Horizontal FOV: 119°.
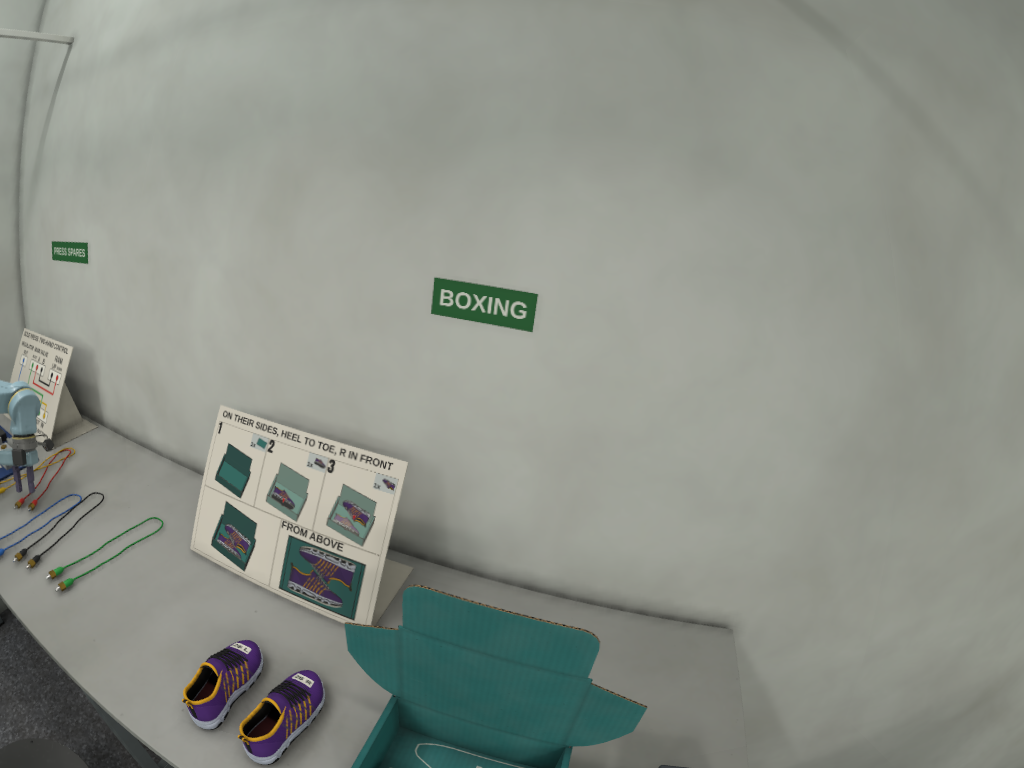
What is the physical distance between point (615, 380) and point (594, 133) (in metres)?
0.37

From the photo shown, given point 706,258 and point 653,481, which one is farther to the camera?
point 653,481

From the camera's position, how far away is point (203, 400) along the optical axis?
98.2cm

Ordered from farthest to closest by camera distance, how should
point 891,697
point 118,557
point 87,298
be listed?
point 87,298, point 891,697, point 118,557

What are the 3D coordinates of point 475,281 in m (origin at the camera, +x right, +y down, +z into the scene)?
(-0.056, -0.158, 0.748)

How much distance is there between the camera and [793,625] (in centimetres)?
79.6

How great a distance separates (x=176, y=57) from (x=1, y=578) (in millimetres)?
1150

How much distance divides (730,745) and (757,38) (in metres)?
1.06

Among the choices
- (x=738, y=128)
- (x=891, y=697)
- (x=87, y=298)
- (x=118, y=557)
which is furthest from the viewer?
(x=87, y=298)

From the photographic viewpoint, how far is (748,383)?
0.69m

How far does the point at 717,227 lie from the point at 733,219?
1.06 inches

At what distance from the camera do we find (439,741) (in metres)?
0.56

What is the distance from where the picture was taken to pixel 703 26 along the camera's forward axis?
0.55m

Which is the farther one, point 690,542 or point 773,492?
point 690,542

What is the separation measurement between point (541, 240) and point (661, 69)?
31.6 centimetres

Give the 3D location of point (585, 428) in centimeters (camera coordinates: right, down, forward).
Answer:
(11.7, 7.1, 77.8)

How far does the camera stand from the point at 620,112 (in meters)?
0.62

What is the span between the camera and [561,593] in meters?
0.89

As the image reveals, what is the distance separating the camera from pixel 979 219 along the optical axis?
505 millimetres

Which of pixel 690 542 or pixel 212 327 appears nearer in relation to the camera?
pixel 690 542

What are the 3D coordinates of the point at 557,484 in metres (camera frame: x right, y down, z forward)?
(0.077, 0.170, 0.820)

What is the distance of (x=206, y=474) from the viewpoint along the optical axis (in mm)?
827

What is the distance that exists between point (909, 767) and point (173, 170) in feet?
8.57
